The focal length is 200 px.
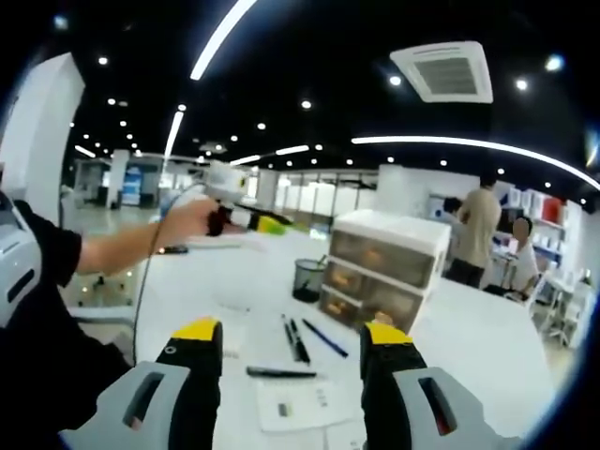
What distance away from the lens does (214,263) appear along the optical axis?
655 millimetres

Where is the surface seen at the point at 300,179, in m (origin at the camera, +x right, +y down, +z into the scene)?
(0.136, -1.374, 5.049)

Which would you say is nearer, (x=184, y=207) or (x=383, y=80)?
(x=184, y=207)

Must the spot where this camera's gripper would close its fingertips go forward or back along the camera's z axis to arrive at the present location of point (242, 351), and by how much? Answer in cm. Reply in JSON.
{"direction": "forward", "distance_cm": 14.8}

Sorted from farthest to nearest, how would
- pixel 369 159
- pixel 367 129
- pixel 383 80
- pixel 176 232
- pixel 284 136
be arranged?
1. pixel 369 159
2. pixel 284 136
3. pixel 367 129
4. pixel 383 80
5. pixel 176 232

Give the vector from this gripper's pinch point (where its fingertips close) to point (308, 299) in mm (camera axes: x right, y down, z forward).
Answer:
(24, 116, 360)

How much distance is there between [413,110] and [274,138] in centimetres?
321.8

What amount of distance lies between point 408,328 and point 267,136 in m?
4.820

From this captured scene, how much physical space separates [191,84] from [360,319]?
3586mm

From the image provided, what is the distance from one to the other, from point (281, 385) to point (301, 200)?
5.015m

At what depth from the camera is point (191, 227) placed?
34.3cm

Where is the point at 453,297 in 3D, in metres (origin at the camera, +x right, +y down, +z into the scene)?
(0.601, 0.248, 0.550)

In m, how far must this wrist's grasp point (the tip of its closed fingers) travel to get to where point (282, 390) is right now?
0.169

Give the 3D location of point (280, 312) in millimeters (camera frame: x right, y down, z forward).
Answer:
(-32, 180, 420)

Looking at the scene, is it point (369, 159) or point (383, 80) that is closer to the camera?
point (383, 80)

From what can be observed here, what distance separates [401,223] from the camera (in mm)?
348

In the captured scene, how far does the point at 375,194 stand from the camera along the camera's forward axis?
4848 millimetres

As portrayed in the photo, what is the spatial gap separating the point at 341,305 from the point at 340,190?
16.255 feet

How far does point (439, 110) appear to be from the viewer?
190.5cm

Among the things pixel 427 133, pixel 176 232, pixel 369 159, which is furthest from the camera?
pixel 369 159

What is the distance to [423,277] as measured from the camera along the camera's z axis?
10.34 inches

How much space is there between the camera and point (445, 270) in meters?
1.501

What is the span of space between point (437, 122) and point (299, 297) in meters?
3.476

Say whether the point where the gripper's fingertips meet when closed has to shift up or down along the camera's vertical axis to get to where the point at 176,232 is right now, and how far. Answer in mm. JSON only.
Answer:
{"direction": "up", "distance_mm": 56}

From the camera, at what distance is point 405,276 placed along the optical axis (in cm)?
28.7

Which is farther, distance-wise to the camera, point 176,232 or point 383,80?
point 383,80

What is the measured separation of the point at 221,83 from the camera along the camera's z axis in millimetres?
2278
